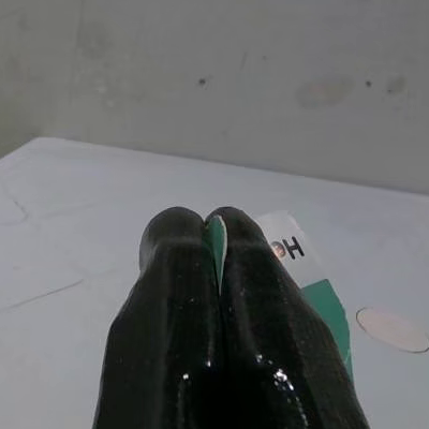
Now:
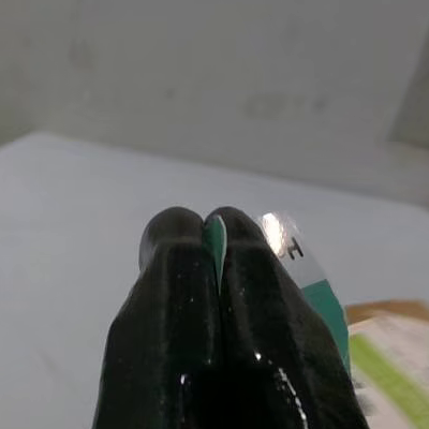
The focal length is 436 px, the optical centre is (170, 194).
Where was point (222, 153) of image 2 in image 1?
[269, 153]
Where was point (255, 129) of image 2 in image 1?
[309, 121]
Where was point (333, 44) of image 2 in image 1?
[406, 10]
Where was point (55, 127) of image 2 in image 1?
[63, 129]
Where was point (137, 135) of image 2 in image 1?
[164, 135]
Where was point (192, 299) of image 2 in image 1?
on the gripper
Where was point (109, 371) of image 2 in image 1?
on the gripper
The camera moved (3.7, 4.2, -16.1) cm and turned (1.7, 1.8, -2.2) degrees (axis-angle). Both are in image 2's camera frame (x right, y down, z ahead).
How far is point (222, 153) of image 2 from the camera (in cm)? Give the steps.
Same point in image 1: (269, 153)
Lens distortion: small
Without the rotation = (269, 153) rotated by (-1.7, -1.8, 2.2) degrees = (256, 170)
Shift in x = 256 - 222 = 34 px
Pixels from centre = 256 - 170 = 86 px
Depth = (focal length * move right - pixels from centre * move ahead) / shift = (436 * 3.7 - 86 * (-16.1)) / 34 = (1613.2 - (-1384.6)) / 34 = 2997.8 / 34 = 88.2 cm
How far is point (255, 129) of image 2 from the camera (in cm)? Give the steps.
Same point in image 1: (309, 121)
Lens distortion: small
Without the rotation = (309, 121) rotated by (-1.7, -1.8, 2.2) degrees = (296, 140)
Shift in x = 296 - 255 = 41 px
Pixels from centre = 296 - 170 = 126 px
Depth = (focal length * move right - pixels from centre * move ahead) / shift = (436 * 3.7 - 126 * (-16.1)) / 41 = (1613.2 - (-2028.6)) / 41 = 3641.8 / 41 = 88.8 cm
